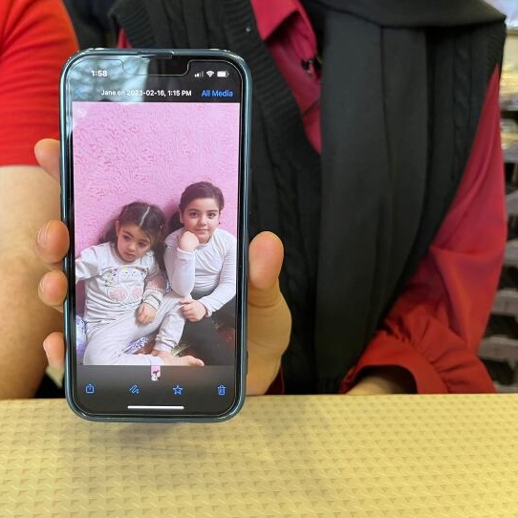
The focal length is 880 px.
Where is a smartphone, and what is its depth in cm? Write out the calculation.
Position in the image: (155, 232)
Endpoints: (155, 52), (155, 419)
Span in the image = 419 - 52 = 367 px
Actual span ~ 15.0 cm
Distance from the camera = focal length * actual span / span in the image = 880 * 15.0 / 367 = 36.0 cm
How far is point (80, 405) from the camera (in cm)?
35.8
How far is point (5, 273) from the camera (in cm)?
49.9
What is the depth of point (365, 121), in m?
0.524
